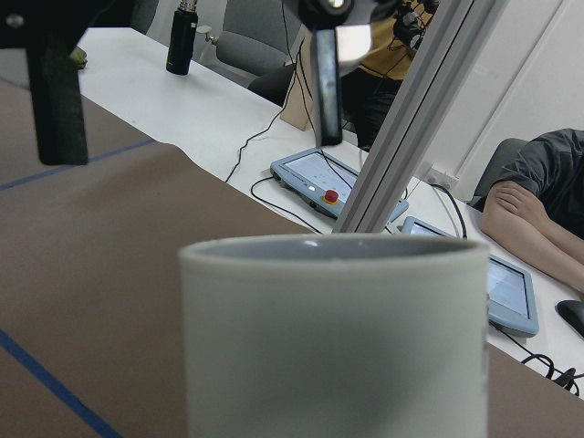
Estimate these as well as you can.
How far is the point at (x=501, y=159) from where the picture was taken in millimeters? 1481mm.
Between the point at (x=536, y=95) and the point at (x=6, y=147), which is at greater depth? The point at (x=536, y=95).
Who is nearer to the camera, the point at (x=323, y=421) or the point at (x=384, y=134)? The point at (x=323, y=421).
